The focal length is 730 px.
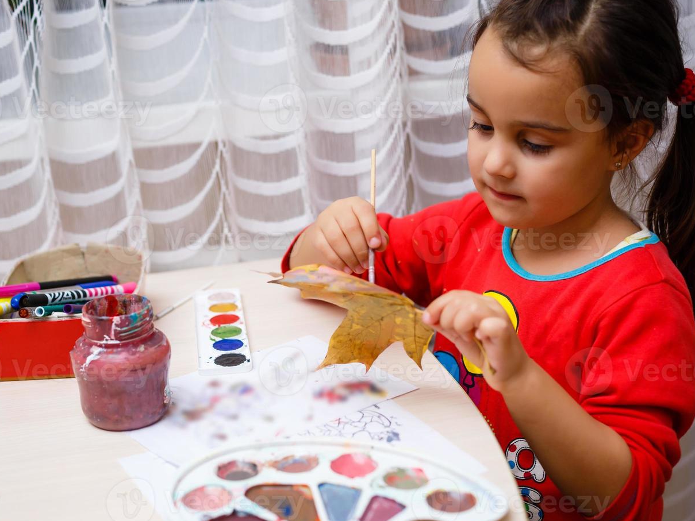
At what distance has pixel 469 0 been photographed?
3.52 feet

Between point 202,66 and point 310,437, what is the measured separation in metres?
0.63

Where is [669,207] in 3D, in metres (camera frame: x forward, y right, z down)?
(0.83, 0.36, -0.06)

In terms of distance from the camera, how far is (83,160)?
1.01 m

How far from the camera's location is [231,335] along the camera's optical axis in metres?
0.77

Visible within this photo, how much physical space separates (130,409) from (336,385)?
0.60 feet

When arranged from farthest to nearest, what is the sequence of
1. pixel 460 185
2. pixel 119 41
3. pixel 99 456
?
1. pixel 460 185
2. pixel 119 41
3. pixel 99 456

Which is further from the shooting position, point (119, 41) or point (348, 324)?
point (119, 41)

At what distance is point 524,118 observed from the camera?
2.21 ft

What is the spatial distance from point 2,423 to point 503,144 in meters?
0.51

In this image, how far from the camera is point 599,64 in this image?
0.68 m

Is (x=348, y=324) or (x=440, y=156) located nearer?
(x=348, y=324)

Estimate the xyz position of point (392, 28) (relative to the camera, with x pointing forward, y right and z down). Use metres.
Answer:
(1.05, 0.06, -0.33)

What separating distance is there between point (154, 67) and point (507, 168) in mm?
552

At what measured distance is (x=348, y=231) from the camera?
0.82 meters

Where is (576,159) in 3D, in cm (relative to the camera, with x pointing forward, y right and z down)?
(70, 22, -9)

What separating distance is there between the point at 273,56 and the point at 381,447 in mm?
649

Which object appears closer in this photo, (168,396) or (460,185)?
(168,396)

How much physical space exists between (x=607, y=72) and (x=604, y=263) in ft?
0.63

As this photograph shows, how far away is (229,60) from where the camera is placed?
1.02 m

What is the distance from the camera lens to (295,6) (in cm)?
101

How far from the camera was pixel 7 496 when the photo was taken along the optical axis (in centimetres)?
52

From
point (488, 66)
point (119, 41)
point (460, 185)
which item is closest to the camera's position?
point (488, 66)
